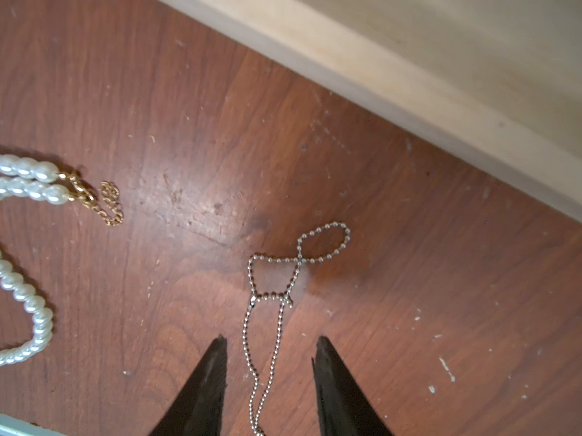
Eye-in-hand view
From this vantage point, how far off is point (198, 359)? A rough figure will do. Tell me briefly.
Approximately 132 mm.

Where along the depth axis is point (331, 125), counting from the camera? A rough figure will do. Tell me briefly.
Around 88 mm.

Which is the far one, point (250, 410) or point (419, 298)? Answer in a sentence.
Point (250, 410) lies farther out.

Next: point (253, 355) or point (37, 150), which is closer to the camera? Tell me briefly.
Looks like point (37, 150).

